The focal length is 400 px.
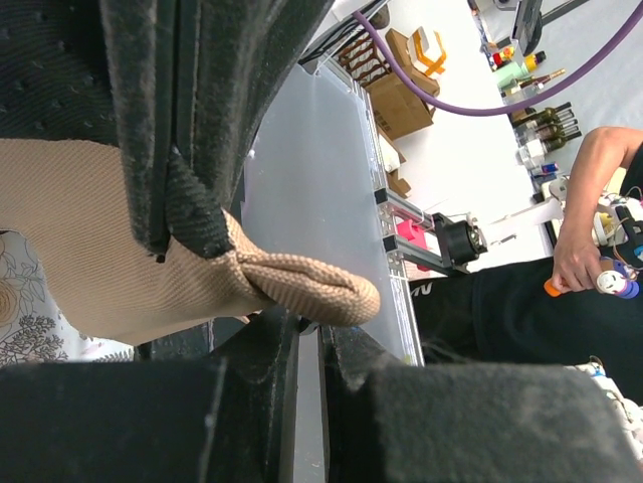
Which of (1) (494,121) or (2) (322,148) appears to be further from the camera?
(1) (494,121)

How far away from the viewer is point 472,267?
3.478 ft

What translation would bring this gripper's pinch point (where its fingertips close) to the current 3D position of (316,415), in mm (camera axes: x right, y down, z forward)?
(6, 194, 341)

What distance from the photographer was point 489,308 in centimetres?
95.8

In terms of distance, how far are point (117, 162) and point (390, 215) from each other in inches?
30.97

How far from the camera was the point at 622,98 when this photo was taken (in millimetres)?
2063

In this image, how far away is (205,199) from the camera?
0.197 ft

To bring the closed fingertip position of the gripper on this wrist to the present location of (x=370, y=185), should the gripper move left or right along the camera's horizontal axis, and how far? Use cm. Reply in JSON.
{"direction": "right", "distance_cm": 12.0}

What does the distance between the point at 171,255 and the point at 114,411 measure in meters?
0.042

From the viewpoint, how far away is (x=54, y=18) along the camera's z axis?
6.3 centimetres

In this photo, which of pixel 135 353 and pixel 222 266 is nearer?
pixel 222 266

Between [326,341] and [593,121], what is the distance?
8.555ft

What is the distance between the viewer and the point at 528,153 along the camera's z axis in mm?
2037

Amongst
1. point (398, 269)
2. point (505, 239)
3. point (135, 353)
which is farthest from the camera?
point (505, 239)

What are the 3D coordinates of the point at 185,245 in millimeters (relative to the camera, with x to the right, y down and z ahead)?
(-21, 0, 63)

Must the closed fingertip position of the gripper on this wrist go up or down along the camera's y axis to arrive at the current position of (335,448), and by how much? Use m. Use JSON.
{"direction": "down", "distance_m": 0.018}

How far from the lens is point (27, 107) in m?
0.077

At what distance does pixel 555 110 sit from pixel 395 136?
0.869m

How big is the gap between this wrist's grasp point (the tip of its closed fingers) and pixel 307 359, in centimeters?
38.2

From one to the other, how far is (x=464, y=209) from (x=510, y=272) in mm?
1234

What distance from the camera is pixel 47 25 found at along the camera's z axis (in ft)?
0.211

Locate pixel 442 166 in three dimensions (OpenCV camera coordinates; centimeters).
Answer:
(73.5, -44.8, 224.2)

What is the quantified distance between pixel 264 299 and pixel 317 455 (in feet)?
1.523

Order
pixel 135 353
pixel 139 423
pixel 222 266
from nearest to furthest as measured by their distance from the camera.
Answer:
pixel 139 423, pixel 222 266, pixel 135 353

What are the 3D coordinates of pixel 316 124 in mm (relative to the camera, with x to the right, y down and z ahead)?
(6, -223, 727)

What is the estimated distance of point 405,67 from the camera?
2.175m

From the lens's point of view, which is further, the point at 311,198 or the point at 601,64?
the point at 601,64
